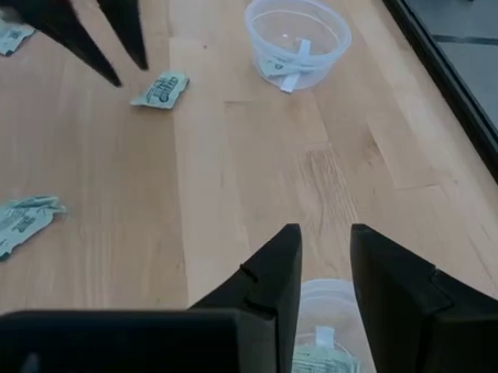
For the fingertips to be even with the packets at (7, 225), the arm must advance 112 mm.
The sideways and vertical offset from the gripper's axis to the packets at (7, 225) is 196 mm to the left and 55 mm down.
